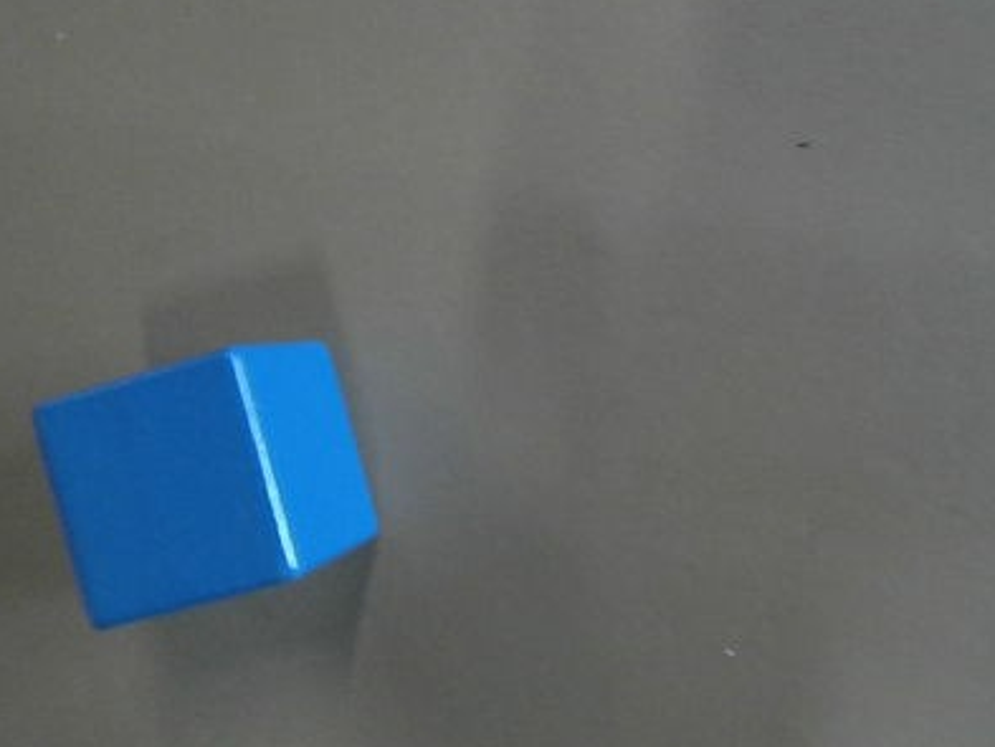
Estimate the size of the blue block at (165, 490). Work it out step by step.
Actual size ≈ 6.4 cm
Edges: (63, 520), (353, 437)
Apparent size = √((353 - 63)² + (520 - 437)²) = 302 px
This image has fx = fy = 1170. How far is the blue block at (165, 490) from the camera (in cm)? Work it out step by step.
Depth = focal length · actual size / apparent size = 1170 · 6.4 / 302 = 24.8 cm
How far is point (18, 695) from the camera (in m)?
0.304
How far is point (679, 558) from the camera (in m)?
0.280
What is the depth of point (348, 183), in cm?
29.0
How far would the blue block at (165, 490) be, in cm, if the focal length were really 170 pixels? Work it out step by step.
Depth = focal length · actual size / apparent size = 170 · 6.4 / 302 = 3.6 cm
